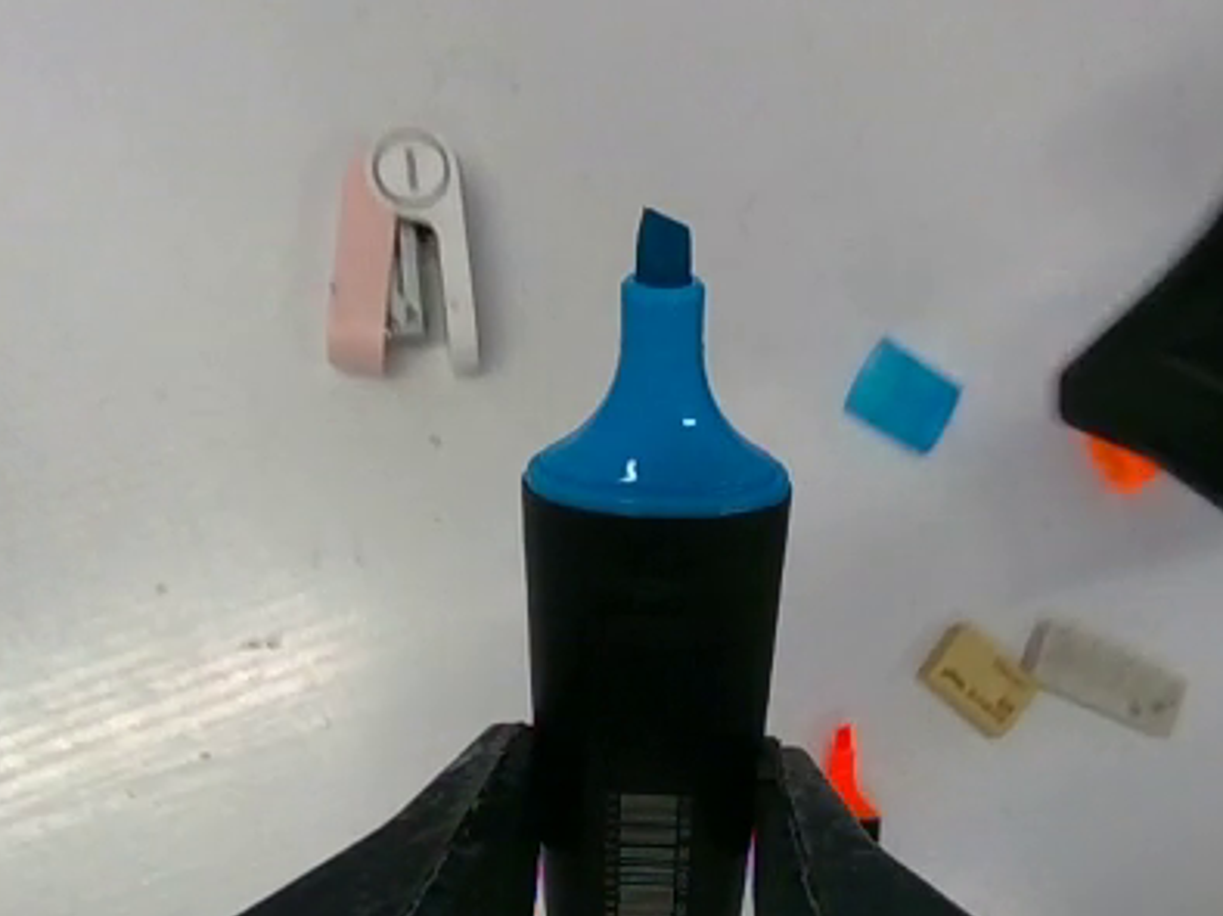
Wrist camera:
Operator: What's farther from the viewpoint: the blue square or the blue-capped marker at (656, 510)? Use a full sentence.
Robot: Between the blue square and the blue-capped marker at (656, 510), the more distant from the lens is the blue square.
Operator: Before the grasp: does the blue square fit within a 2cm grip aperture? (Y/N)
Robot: N.
